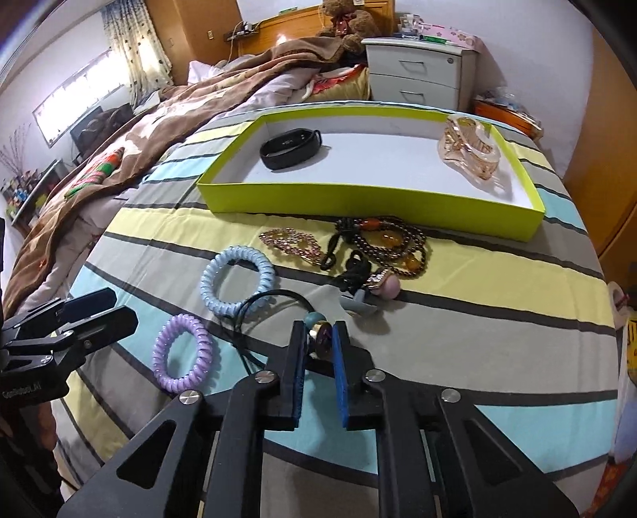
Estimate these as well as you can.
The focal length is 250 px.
Q: Estimate the camera's range to point (150, 100). In m, please. Round it. Tell me briefly.
A: The photo places point (150, 100) at a depth of 1.55 meters.
Q: From the camera's point of view, is point (294, 367) or point (370, 225) farther away? Tell me briefly.
A: For point (370, 225) versus point (294, 367), the deeper object is point (370, 225).
Q: Compared with point (214, 269), is point (188, 322) farther from the camera?
A: No.
Q: Which one is closer to the lens, point (211, 367) or point (243, 71), in this image? Answer in a sentence.
A: Comparing how far point (211, 367) and point (243, 71) are from the camera, the nearer is point (211, 367).
Q: Next, the distance between point (294, 367) and point (150, 100). In m, please. Round it. Answer in a sentence.
A: A string stretched from point (294, 367) to point (150, 100) would measure 2.76 meters.
